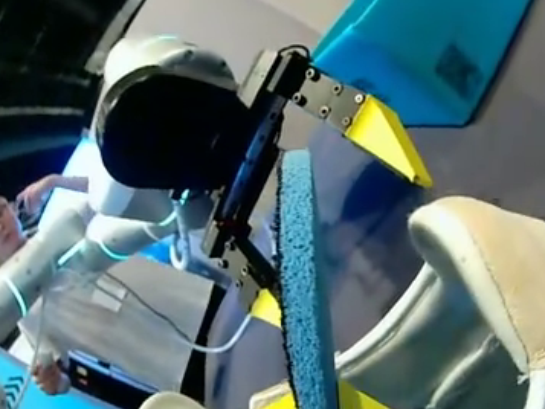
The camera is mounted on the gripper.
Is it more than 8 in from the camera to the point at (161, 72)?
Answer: no
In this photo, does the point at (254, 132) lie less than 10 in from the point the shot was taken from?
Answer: yes
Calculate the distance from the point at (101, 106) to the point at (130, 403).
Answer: Roughly 113.6 in.
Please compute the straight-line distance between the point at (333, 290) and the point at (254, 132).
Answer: roughly 8.9 in
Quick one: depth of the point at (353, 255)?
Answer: Its depth is about 13.5 in.
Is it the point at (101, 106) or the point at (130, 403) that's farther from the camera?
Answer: I'd go with the point at (130, 403).
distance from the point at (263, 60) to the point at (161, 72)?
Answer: Estimated: 2.1 in.
